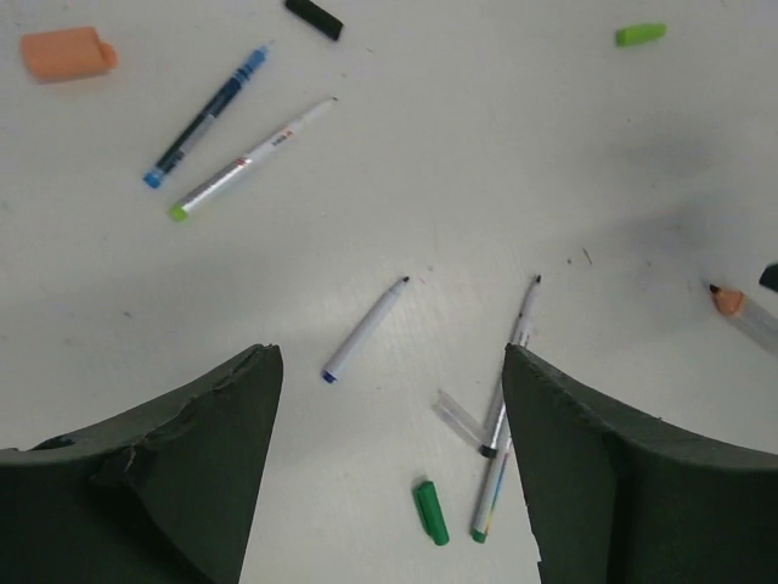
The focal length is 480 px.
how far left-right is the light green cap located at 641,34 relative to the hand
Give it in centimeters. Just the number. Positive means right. 19.5
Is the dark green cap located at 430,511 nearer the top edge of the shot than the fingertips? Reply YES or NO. NO
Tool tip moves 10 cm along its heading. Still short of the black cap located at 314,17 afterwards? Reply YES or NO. YES
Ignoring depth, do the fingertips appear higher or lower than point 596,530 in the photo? higher
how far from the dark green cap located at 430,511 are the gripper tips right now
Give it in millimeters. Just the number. 207
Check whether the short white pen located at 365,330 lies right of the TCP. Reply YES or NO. NO
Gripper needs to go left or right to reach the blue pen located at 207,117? left
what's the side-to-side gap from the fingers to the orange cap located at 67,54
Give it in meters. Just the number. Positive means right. -0.187
